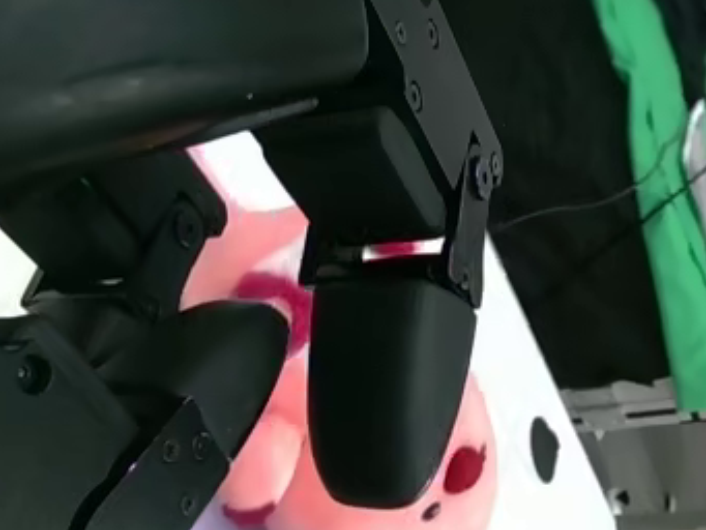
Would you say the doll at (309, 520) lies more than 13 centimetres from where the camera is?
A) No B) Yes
B
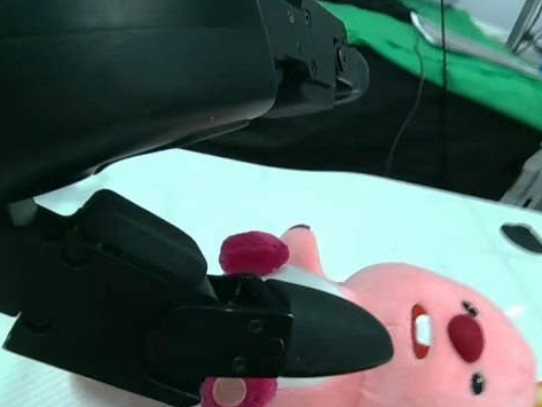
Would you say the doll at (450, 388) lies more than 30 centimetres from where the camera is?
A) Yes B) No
B
